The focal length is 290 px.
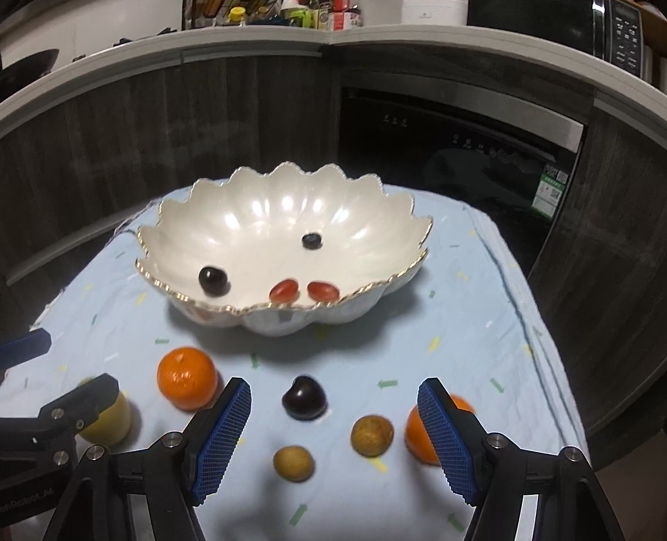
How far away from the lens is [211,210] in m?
0.335

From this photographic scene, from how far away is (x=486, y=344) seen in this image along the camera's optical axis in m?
0.223

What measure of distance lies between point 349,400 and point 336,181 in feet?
0.914

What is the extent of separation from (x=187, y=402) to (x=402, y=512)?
150mm

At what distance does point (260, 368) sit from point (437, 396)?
146 mm

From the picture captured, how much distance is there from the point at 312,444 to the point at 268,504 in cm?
4.9

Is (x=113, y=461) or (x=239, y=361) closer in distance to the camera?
(x=113, y=461)

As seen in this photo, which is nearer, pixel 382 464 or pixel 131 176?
pixel 382 464

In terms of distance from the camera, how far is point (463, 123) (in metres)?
0.450

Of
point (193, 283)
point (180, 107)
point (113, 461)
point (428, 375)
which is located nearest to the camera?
point (113, 461)

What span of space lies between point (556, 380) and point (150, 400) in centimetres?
33.4

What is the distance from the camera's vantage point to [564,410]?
159mm

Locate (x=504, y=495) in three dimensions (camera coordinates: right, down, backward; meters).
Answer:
(0.042, 0.053, -0.045)

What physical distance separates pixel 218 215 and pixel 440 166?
429mm

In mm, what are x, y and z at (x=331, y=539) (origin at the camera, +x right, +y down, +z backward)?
(-1, 145, -106)

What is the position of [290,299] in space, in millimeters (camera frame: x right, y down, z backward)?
(-37, 25, -248)

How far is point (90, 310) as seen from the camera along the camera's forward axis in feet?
0.761

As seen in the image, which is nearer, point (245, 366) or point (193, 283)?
point (245, 366)

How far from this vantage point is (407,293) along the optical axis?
0.278 meters

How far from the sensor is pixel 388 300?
268 millimetres

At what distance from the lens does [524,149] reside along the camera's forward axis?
1.214ft

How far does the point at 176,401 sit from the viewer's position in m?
0.154

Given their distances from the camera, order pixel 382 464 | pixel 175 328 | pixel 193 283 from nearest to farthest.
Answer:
pixel 382 464
pixel 175 328
pixel 193 283
